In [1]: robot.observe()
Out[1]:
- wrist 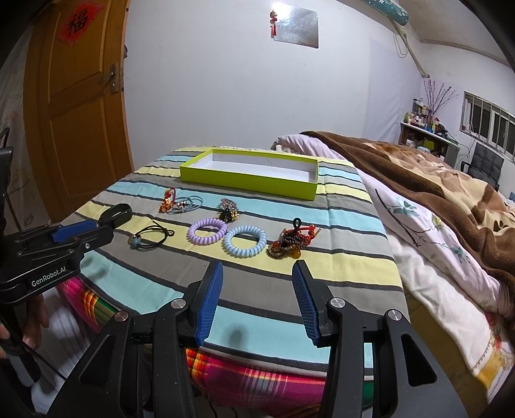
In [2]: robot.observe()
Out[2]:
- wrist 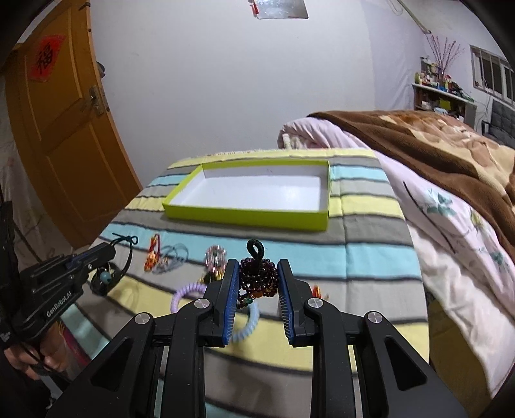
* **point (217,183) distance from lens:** 41 centimeters
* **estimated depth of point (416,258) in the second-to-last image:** 35 centimeters
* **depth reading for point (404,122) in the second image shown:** 62 centimeters
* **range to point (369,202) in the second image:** 27 centimeters
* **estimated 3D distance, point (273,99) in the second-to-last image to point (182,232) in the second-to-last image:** 141 centimeters
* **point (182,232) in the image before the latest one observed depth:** 26 centimeters
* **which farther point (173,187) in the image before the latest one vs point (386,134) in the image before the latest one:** point (386,134) in the image before the latest one
